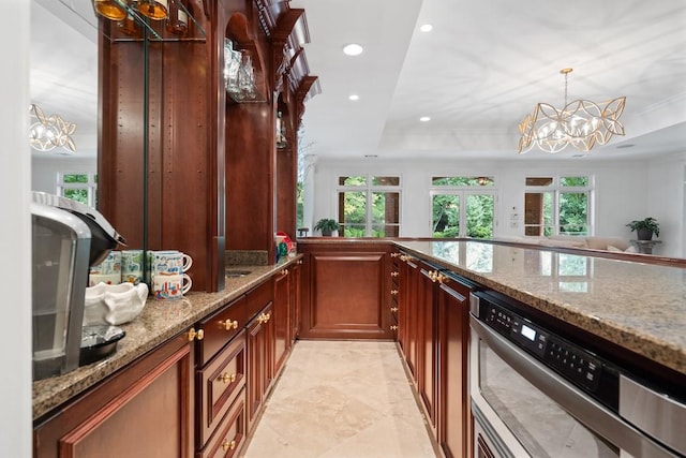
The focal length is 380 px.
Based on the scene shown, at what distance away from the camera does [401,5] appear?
2287 mm

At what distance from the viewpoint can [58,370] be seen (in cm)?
62

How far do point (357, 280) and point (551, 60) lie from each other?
3206 mm

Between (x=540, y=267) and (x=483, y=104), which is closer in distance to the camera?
(x=540, y=267)

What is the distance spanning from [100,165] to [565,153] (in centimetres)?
843

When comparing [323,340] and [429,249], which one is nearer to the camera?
[429,249]

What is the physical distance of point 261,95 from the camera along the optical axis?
2.36 meters

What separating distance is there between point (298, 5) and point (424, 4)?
1.21m

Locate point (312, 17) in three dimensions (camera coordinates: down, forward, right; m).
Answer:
(-1.37, 2.47, -0.20)

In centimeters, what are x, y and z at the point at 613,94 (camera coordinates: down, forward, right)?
(-184, 521, 372)

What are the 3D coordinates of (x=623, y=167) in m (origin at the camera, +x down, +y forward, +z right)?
(-1.38, 8.59, 6.33)

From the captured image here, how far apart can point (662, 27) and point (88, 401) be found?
15.9 feet

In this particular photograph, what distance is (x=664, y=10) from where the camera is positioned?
3.17 m

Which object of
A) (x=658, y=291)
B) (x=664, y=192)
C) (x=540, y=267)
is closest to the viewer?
(x=658, y=291)

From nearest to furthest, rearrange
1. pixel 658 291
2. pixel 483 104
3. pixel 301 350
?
pixel 658 291 → pixel 301 350 → pixel 483 104

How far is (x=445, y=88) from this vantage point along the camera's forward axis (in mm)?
4996

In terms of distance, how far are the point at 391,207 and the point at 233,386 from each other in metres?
7.74

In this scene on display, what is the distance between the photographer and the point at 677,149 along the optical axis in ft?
23.9

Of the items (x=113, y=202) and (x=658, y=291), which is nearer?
(x=658, y=291)

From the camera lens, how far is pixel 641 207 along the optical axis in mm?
8609

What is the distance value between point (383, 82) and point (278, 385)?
2.81m

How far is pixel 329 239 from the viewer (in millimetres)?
3602

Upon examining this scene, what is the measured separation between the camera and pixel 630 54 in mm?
3965
